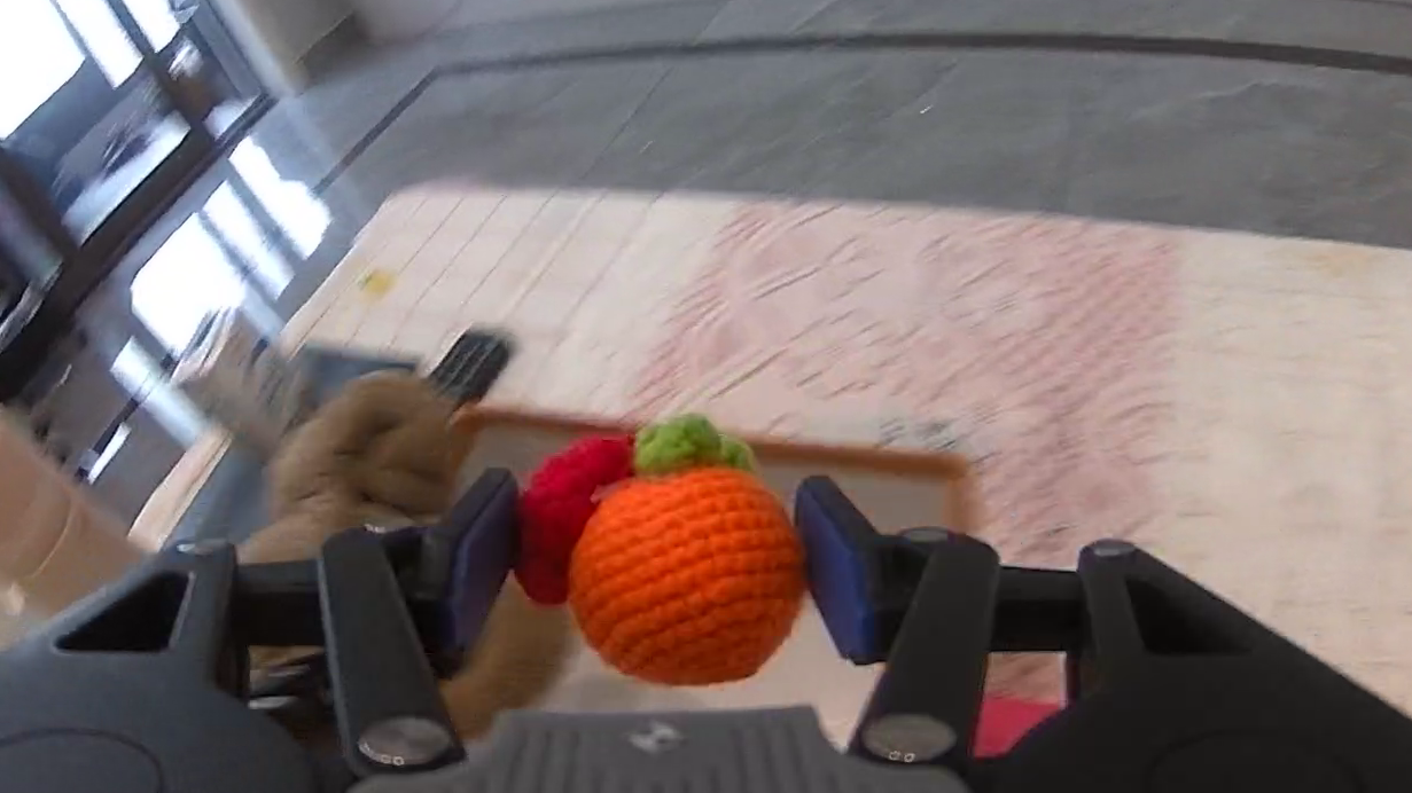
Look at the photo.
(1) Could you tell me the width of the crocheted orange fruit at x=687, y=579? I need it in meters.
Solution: 0.034
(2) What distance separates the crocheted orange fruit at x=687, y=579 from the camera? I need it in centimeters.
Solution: 11.1
